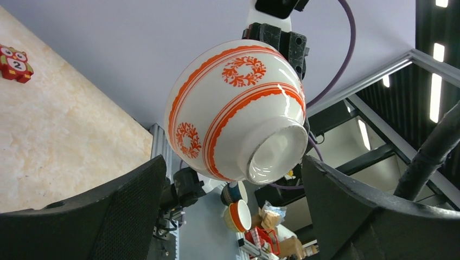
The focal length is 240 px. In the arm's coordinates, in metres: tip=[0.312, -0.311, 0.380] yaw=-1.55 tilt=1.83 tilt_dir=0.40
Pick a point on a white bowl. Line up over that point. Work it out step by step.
White bowl: at (235, 112)
Spot straight below the gripper: (233, 160)
Gap right in the picture: about -0.023 m
Gap up in the picture: about 0.007 m
Picture right, in the arm's axes = (cos(yaw), sin(yaw)) = (cos(-1.55), sin(-1.55)) = (0.021, -1.000)
Picture up, in the arm's axes = (-sin(yaw), cos(yaw)) = (1.000, 0.021)
Move = gap right * picture right + gap up * picture up = -0.023 * (0.021, -1.000) + 0.007 * (1.000, 0.021) = (0.007, 0.023) m
Goal = tip + move = (0.312, -0.311) + (0.007, 0.023) = (0.319, -0.288) m
Distance to move = sqrt(0.007^2 + 0.023^2) = 0.024 m
Lined up before the move (within 0.02 m)? 0.024 >= 0.02, so no
